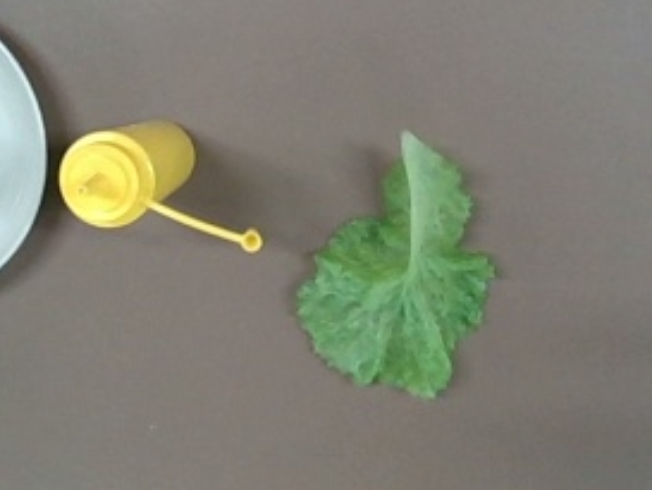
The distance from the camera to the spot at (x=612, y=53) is 22 in.
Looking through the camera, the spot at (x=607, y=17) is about 22 in away.
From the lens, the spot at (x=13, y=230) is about 23 in away.
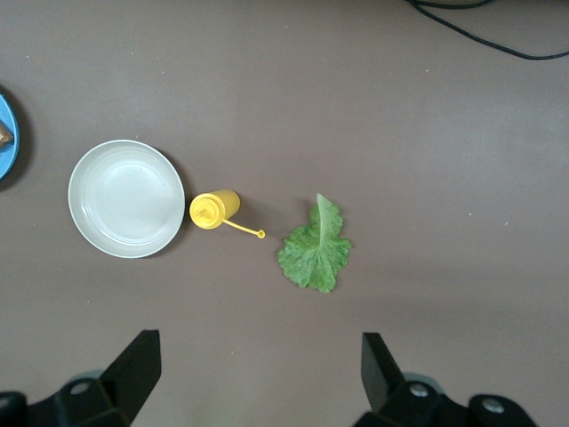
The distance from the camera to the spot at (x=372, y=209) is 23 in.
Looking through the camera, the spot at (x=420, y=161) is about 23 in away.
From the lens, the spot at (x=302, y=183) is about 23 in away.
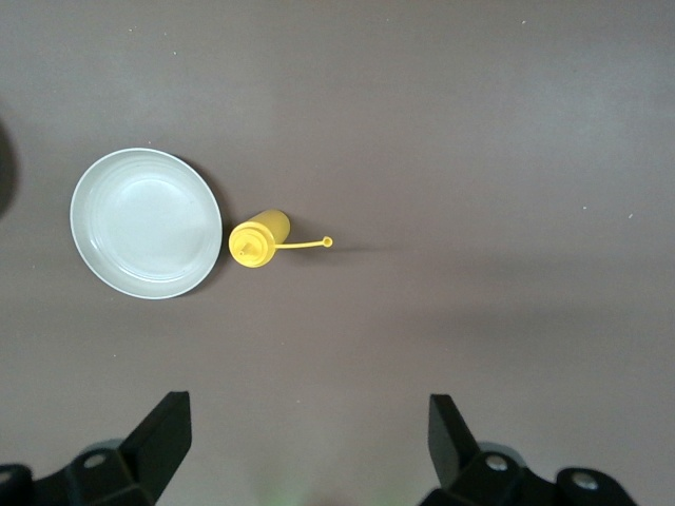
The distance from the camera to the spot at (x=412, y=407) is 24 in.
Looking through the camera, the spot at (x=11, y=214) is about 22 in away.
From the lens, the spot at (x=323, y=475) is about 25 in away.
